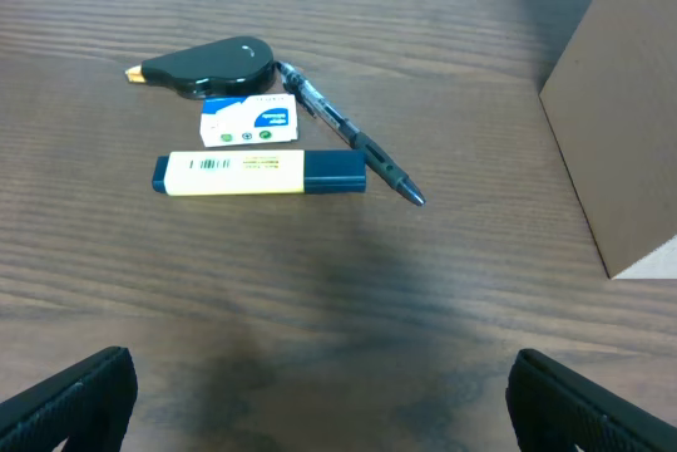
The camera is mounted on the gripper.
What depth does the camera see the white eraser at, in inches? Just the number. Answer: 9.3
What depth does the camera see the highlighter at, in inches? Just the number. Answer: 8.6
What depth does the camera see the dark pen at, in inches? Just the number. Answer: 10.3
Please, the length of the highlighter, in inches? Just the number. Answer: 4.5
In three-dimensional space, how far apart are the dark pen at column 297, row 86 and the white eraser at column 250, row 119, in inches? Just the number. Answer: 1.8
